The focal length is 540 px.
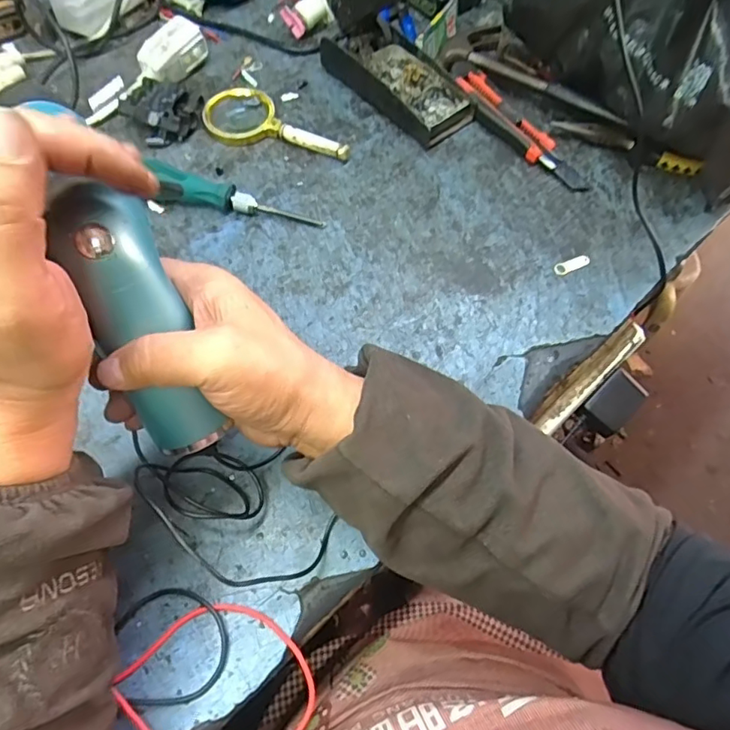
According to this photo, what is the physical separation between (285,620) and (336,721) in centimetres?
8.0

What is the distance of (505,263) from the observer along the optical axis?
473mm

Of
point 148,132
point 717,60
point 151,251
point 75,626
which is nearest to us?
point 75,626

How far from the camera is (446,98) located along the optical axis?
55.4cm

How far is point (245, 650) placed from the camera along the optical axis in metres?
0.329

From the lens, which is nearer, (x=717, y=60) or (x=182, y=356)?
(x=182, y=356)

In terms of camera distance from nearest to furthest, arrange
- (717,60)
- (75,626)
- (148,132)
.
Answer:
1. (75,626)
2. (717,60)
3. (148,132)

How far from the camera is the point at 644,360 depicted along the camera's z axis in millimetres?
1341

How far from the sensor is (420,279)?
461mm

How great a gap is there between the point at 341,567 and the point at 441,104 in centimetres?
45.4

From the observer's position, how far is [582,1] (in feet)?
1.605

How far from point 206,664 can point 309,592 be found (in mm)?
72

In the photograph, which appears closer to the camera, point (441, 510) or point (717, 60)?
point (441, 510)

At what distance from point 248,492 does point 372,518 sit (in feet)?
0.353

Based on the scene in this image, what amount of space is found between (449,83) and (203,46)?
0.833ft

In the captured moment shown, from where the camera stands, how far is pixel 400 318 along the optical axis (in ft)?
1.453

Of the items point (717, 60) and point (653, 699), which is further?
point (717, 60)

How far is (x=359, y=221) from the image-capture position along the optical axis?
48.4cm

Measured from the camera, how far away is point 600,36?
1.602ft

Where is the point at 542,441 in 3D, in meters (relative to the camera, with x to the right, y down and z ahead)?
(0.111, 0.048, 0.341)

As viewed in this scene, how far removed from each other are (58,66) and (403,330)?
1.489 feet

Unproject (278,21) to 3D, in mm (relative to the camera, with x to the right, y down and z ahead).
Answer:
(-94, -371, 586)

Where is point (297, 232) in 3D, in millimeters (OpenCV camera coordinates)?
(-60, -116, 477)
